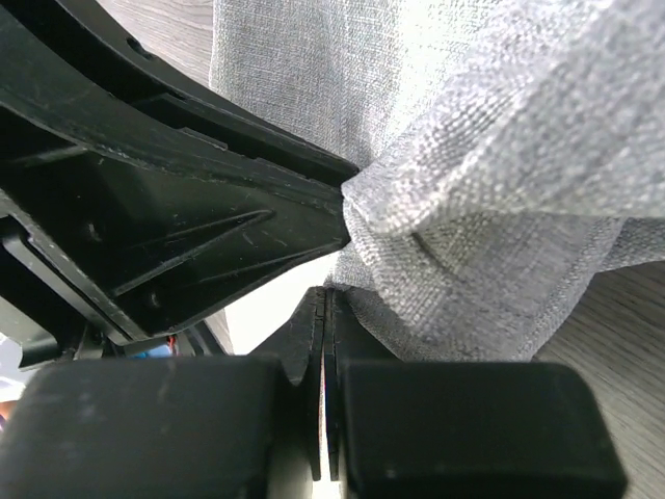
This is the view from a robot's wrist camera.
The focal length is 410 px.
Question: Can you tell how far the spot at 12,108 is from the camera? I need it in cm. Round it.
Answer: Approximately 7 centimetres

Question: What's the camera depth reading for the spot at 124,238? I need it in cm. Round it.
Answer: Approximately 11 centimetres

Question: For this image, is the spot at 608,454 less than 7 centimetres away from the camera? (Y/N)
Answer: Y

